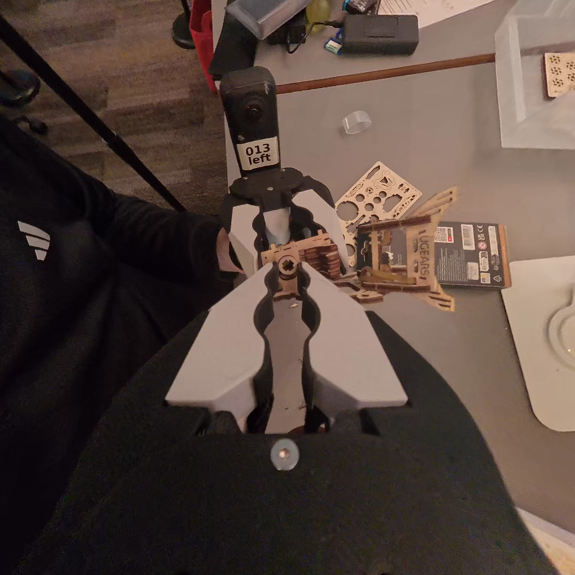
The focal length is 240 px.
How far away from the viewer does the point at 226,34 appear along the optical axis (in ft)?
1.51

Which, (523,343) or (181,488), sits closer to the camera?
(181,488)

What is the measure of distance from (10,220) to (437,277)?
1.477ft

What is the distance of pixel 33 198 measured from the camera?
214mm

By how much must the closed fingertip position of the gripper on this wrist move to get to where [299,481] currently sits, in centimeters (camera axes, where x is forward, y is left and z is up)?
(-10.7, -0.2, -5.2)

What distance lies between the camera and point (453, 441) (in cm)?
5.5

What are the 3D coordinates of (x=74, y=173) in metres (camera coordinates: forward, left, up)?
(0.276, 0.243, 0.130)

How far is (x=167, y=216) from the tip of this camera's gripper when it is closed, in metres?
0.25

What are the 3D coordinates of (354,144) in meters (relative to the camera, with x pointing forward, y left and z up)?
(0.410, -0.114, 0.244)

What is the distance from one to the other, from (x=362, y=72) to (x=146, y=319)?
1.768ft

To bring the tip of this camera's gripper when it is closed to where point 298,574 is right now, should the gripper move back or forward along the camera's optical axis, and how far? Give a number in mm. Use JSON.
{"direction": "back", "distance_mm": 116}

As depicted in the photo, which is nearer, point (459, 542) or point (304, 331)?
point (459, 542)

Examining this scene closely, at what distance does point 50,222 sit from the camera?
0.22 metres

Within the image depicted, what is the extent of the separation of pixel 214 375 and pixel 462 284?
37.0 cm

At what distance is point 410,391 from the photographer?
6.6 cm

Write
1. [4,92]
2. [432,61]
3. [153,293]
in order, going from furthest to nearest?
[4,92] → [432,61] → [153,293]

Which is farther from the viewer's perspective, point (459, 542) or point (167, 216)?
point (167, 216)

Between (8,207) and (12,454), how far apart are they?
0.598 feet

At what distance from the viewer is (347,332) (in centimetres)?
8.5

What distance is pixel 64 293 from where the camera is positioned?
0.21 m

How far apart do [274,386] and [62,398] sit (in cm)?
22.8

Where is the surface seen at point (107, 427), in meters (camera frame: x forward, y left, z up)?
(0.057, 0.043, -0.033)

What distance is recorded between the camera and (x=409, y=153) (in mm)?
400

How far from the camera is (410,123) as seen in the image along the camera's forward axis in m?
0.41

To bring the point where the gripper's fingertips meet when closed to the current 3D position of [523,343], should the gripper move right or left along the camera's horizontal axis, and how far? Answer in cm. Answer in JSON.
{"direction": "right", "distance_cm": 32.2}

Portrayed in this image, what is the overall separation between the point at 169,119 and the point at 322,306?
1.60m

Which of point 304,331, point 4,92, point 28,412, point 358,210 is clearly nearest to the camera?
point 28,412
